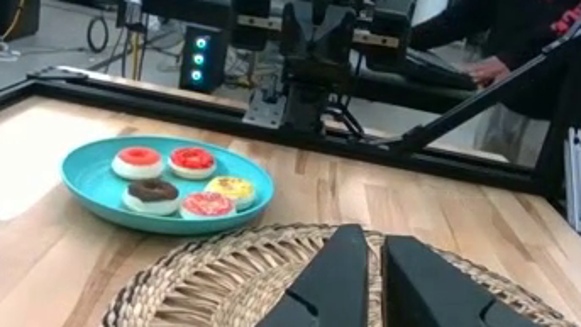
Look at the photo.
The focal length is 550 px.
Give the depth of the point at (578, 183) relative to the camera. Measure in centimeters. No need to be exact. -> Depth: 60 centimeters.
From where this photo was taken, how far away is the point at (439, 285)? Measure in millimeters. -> It's about 77 millimeters away.
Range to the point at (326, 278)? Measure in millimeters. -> The point at (326, 278) sits about 80 millimeters away.
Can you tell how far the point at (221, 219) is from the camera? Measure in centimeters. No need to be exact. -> Roughly 40 centimeters from the viewpoint.
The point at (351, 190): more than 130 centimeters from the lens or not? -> no
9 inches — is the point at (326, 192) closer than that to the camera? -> no
